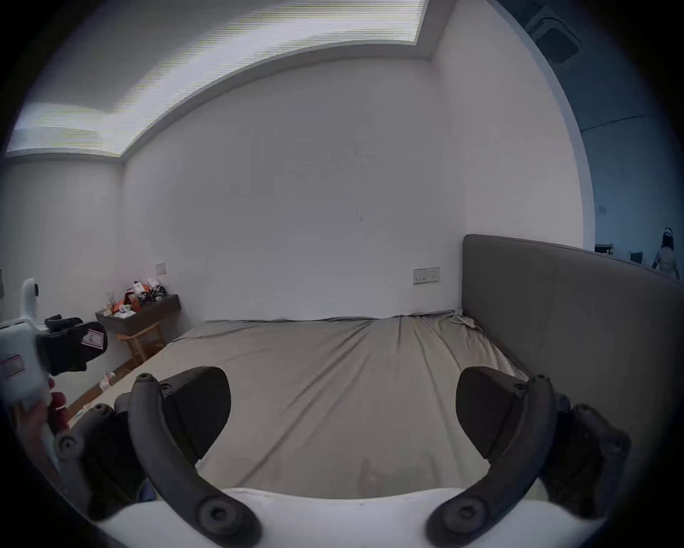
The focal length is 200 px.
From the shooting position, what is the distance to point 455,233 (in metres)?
1.15

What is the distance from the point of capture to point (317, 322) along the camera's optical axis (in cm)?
133.5

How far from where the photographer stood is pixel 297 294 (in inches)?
52.63

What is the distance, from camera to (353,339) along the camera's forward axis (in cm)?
107.5

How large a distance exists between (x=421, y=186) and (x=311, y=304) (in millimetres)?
1037

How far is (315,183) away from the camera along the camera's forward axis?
45.88 inches

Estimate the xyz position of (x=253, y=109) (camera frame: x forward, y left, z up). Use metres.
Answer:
(1.061, 0.643, 1.199)

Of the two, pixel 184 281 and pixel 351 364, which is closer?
pixel 351 364

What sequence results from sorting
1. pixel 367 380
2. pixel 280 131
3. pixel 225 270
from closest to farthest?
pixel 367 380
pixel 280 131
pixel 225 270

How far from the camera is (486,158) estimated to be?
0.81 meters

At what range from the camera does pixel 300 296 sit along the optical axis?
133.8 centimetres

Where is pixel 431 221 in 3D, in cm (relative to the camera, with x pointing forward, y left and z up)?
(115.3, -55.5, 32.7)

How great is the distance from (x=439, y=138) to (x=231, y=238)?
156.3cm

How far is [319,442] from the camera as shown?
46.5 centimetres

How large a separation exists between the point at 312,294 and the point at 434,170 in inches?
44.47

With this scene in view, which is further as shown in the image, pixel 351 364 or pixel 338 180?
pixel 338 180

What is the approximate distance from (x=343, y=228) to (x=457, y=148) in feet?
3.10

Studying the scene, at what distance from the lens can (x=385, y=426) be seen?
1.656ft

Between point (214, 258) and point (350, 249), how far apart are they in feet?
3.34

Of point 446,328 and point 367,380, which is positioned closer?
point 367,380

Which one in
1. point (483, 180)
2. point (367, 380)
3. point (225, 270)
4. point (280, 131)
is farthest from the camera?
point (225, 270)

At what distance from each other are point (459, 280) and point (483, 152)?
821 millimetres

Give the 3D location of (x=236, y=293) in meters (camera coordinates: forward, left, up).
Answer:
(1.382, 0.788, -0.141)
